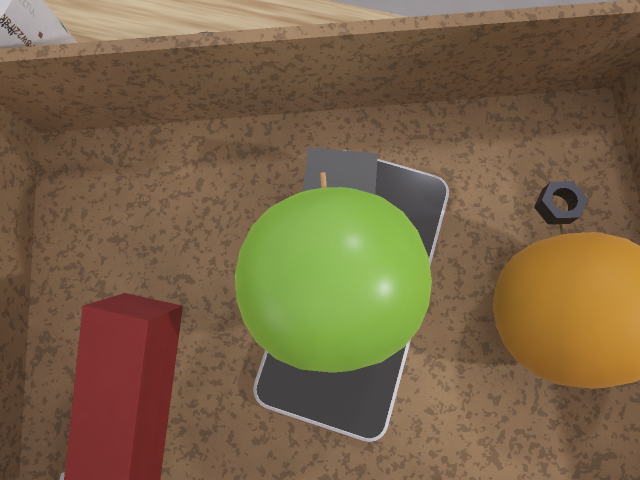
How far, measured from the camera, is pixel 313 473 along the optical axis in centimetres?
24.5

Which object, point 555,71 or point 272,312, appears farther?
point 555,71

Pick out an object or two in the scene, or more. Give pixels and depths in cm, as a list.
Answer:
- nut [568,194]: 23.1 cm

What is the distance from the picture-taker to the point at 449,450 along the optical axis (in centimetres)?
24.7

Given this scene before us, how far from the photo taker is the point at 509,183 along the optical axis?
0.281 metres

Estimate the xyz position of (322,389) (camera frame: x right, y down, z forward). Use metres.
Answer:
(0.001, 0.080, 0.247)

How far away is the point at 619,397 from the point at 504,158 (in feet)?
0.491

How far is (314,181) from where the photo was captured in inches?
9.16

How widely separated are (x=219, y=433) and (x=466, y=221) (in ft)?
0.610

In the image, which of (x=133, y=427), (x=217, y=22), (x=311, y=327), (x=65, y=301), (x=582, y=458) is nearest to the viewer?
(x=311, y=327)

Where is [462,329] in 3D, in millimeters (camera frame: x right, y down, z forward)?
(81, 51, 262)

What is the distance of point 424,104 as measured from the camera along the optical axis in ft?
0.962

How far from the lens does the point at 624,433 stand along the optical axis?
249 millimetres

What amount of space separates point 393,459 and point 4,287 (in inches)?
8.98

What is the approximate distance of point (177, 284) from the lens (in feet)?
0.881

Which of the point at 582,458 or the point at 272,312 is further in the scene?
the point at 582,458

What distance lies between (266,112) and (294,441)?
194mm

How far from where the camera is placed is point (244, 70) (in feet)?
0.800
